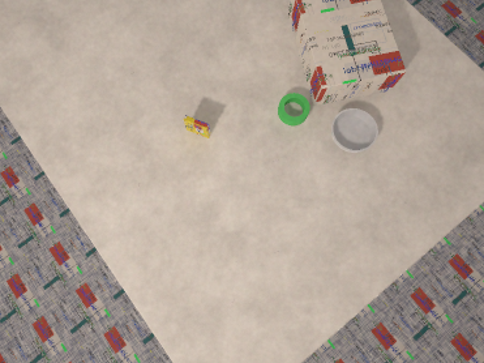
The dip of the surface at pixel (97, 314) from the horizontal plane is 0 deg.
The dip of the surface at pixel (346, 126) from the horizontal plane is 1 deg.
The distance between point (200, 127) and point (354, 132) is 244 millimetres.
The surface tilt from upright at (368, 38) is 90 deg.
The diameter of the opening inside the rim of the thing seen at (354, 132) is 65 millimetres.
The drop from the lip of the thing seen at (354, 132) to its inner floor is 17 millimetres.
